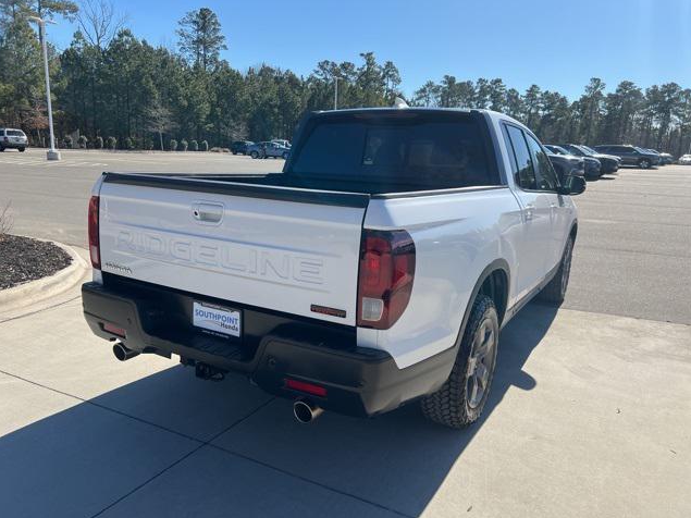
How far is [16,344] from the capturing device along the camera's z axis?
444 cm

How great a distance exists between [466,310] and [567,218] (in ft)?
9.92

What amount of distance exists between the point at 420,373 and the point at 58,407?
7.89 ft

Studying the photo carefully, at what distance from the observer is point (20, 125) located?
2304 inches

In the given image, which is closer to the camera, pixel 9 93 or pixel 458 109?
pixel 458 109

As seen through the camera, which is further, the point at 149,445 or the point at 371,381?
the point at 149,445

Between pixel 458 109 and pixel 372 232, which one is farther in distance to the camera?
pixel 458 109

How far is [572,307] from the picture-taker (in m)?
6.12

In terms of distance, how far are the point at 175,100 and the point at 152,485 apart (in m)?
67.0

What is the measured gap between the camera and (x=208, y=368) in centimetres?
300

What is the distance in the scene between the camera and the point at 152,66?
61603 millimetres

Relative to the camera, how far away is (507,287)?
3657mm

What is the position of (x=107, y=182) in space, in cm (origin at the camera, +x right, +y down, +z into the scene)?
(-141, -46, 325)

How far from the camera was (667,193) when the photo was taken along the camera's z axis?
22200 millimetres

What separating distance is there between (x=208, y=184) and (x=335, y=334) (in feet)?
3.36

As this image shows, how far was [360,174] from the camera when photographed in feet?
14.0

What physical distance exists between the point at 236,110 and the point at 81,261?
68.1 metres

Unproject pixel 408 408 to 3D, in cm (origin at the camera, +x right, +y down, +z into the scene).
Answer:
(42, 100, 368)

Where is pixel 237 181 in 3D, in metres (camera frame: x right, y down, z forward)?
(-0.86, -0.62, 4.39)

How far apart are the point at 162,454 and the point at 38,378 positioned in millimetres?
1462

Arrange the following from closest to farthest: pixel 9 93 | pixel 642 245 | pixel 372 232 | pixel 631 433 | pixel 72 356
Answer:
pixel 372 232, pixel 631 433, pixel 72 356, pixel 642 245, pixel 9 93

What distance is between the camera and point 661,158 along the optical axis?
55061 mm

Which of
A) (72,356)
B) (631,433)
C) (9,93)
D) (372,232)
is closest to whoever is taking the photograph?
(372,232)
